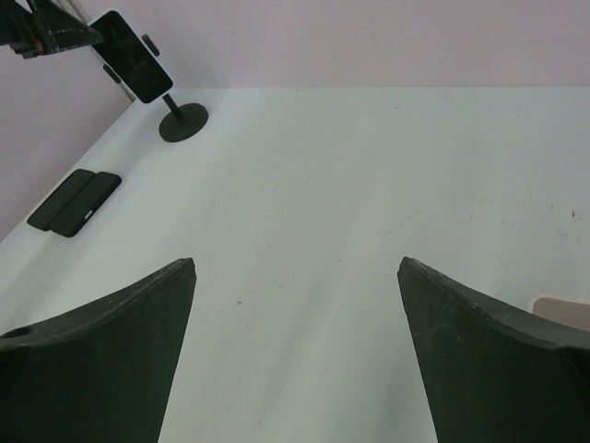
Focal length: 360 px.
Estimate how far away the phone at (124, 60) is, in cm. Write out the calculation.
True size ≈ 7.0 cm
Edge pixels: (113, 70), (144, 44)
Size in the image = √((144 − 113)² + (70 − 44)²) = 40 px
Depth = focal length × true size ÷ size in the image = 360 × 7.0 ÷ 40 = 63.0 cm
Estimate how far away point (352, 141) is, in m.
0.588
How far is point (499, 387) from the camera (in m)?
0.075
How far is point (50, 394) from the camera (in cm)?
6.4
